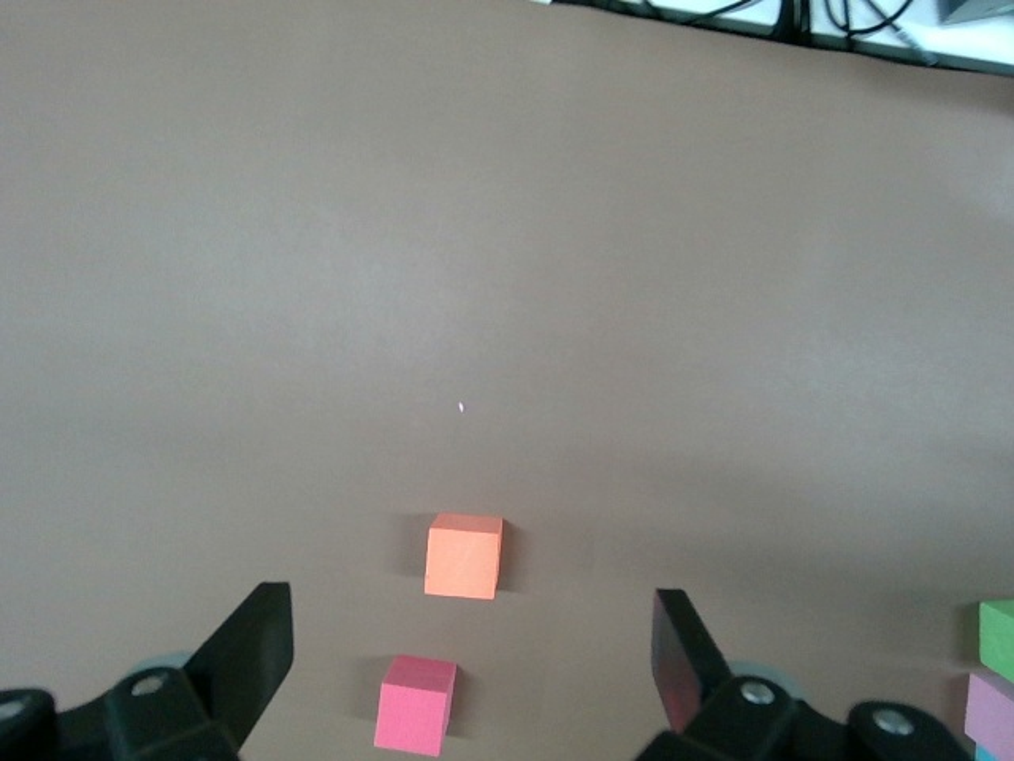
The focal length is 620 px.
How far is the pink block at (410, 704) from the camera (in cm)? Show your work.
True span ≈ 6.2 cm
Endpoints: (381, 700), (448, 710)
Apparent span = √((448 - 381)² + (710 - 700)²) = 68 px
Distance from the camera = focal length × true span / apparent span = 620 × 6.2 / 68 = 56.5 cm
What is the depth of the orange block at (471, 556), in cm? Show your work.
True span ≈ 6.3 cm
Endpoints: (428, 552), (499, 559)
Apparent span = √((499 - 428)² + (559 - 552)²) = 71 px
Distance from the camera = focal length × true span / apparent span = 620 × 6.3 / 71 = 55.0 cm
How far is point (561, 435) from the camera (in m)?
0.596
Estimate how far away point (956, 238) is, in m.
0.574
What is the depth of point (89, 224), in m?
0.608
